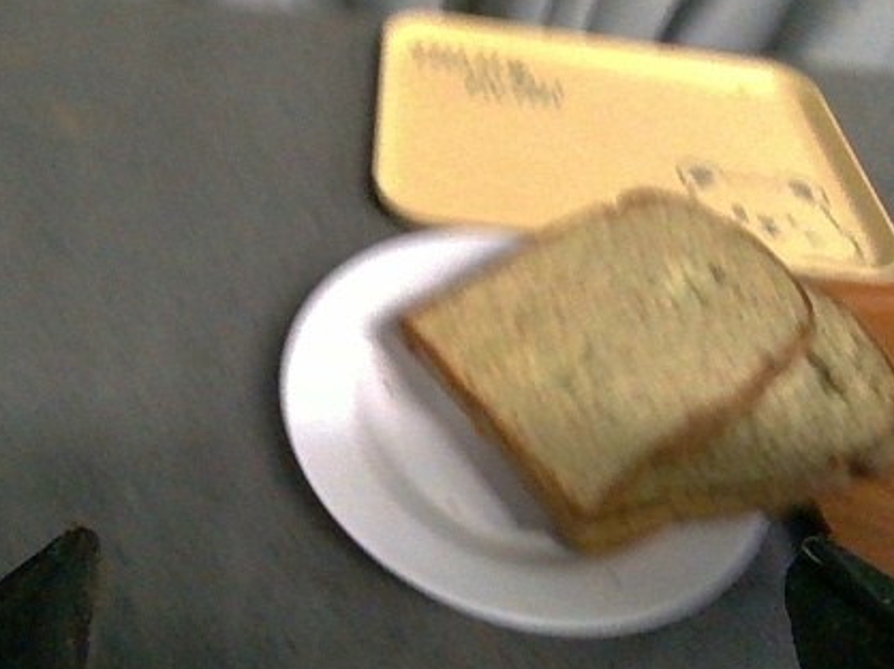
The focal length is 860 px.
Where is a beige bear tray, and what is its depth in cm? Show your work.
Position in the image: (514, 127)
Edges: (380, 111), (865, 176)
Apparent size = √((865 - 380)² + (176 - 111)²) = 489 px
True size ≈ 31.1 cm
Distance from the camera = focal length × true size / apparent size = 860 × 31.1 / 489 = 54.7 cm
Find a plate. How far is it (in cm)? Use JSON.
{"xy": [433, 501], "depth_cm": 33.8}
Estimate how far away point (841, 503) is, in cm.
35.7
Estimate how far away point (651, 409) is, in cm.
31.7
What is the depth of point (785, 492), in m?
0.314
